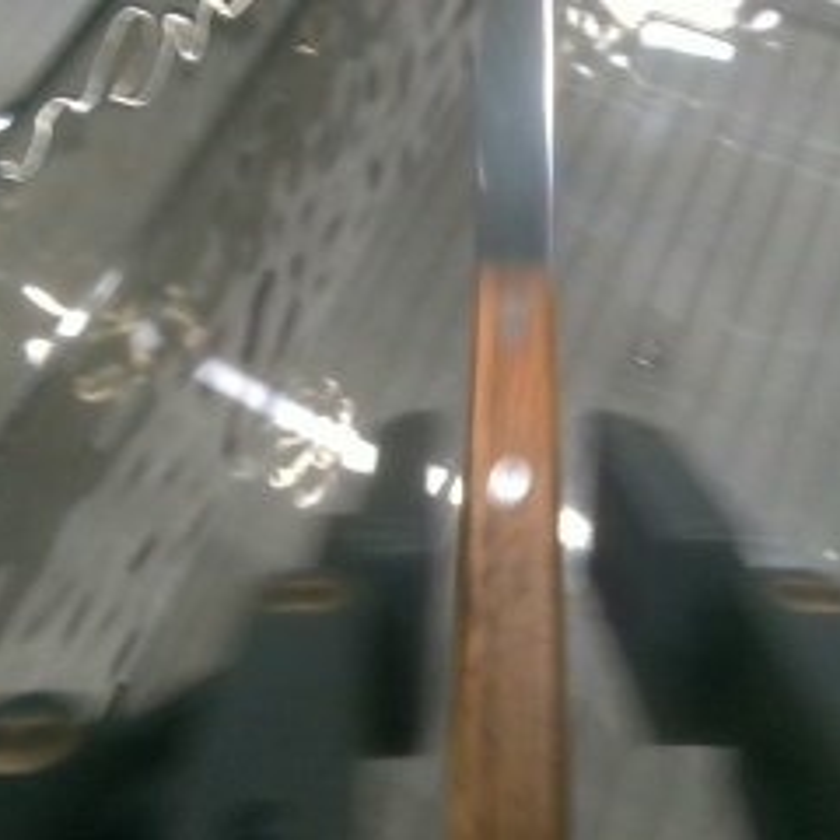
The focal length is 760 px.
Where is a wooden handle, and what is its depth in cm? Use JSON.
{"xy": [509, 754], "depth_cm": 8.0}
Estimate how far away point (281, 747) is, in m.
0.05
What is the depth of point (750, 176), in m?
0.19
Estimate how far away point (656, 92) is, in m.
0.20
